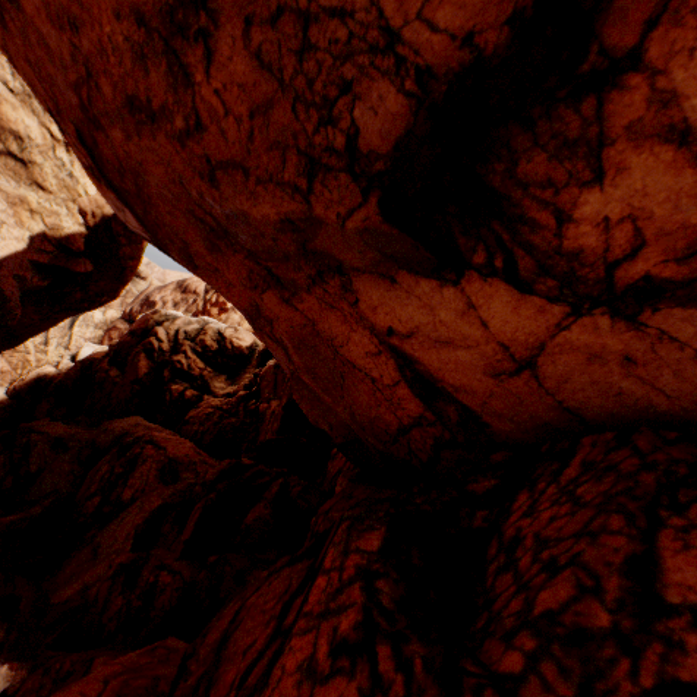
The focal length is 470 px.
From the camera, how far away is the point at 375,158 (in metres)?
5.66

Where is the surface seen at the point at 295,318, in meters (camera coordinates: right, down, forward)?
(-1.09, -0.61, 9.48)

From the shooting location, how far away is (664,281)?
16.4ft

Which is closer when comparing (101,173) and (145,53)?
(145,53)

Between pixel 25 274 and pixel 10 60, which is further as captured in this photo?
pixel 25 274

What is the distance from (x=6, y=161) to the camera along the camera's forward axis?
814 inches

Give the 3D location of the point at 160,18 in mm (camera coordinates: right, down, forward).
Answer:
(-2436, -4270, 6084)

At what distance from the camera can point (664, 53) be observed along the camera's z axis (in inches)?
153

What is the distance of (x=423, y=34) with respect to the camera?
4370 mm

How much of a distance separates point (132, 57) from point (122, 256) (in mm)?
23503

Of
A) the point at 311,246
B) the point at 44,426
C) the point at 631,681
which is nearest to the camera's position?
the point at 631,681

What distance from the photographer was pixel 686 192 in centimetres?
437

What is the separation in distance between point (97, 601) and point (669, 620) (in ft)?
63.0

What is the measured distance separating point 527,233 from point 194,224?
582cm

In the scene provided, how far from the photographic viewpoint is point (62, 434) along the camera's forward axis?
31549 millimetres

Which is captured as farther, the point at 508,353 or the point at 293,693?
the point at 508,353

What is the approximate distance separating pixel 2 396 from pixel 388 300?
142 ft

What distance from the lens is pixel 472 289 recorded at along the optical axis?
6.45 metres

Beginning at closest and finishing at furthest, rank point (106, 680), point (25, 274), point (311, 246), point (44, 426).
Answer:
point (311, 246) < point (106, 680) < point (25, 274) < point (44, 426)

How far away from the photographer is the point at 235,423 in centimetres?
3151

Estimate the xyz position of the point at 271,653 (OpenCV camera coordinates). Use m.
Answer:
(-0.92, 3.64, 5.57)

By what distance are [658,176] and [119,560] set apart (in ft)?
67.8

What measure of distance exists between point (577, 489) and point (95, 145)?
897 centimetres
